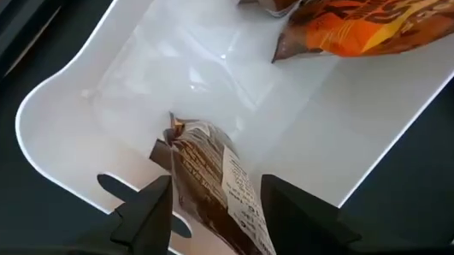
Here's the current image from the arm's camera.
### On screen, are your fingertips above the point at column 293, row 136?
no

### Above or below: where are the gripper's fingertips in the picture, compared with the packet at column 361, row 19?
below

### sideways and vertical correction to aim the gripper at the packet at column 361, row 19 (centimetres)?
right: 6.0 cm / up: 6.4 cm

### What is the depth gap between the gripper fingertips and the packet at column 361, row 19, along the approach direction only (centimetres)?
2.5 cm

